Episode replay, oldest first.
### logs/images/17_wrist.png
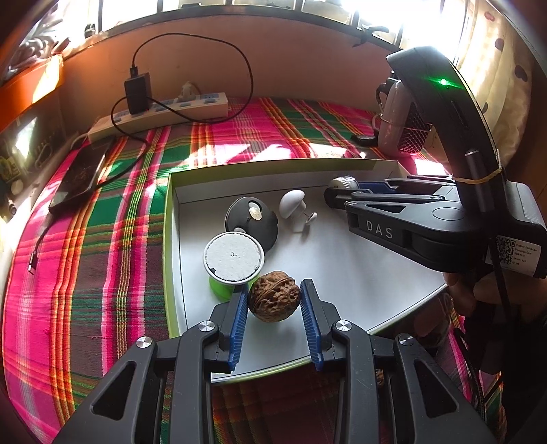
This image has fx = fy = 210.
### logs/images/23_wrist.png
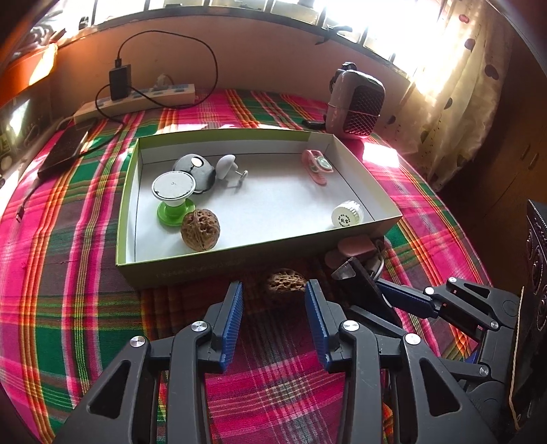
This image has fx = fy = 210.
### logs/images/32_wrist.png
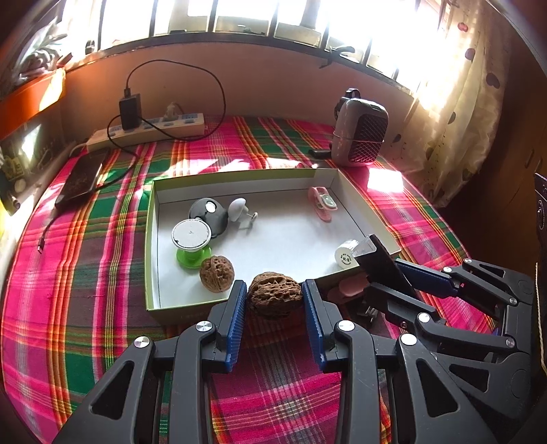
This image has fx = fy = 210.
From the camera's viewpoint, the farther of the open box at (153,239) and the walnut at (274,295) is the open box.
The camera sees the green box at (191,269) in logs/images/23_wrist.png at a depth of 0.120 m.
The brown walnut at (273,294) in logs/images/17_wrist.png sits 0.108 m from the camera.
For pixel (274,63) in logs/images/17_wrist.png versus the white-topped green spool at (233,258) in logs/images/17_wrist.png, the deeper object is pixel (274,63) in logs/images/17_wrist.png.
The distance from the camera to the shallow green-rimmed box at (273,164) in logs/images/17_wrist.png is 0.171 m.
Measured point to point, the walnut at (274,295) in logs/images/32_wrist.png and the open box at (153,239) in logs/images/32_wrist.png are 0.131 m apart.
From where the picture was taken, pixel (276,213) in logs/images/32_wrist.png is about 0.247 m away.
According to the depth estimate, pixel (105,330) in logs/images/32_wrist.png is 0.122 m from the camera.
